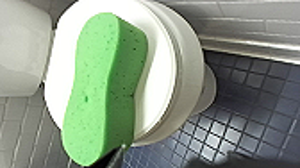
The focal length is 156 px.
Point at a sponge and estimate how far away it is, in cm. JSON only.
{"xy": [104, 85], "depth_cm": 21.7}
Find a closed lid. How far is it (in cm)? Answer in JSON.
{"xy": [163, 90], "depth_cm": 23.0}
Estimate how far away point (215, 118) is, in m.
0.605
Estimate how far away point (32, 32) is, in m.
0.471
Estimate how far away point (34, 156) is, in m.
0.849
